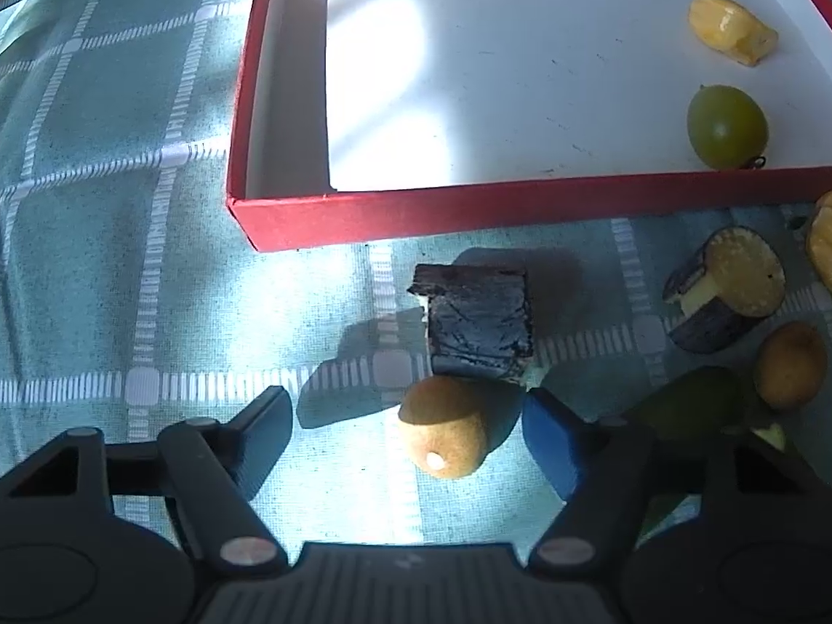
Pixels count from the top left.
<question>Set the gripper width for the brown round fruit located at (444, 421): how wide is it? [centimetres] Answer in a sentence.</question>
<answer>The real-world width of the brown round fruit located at (444, 421) is close to 2.4 centimeters.</answer>
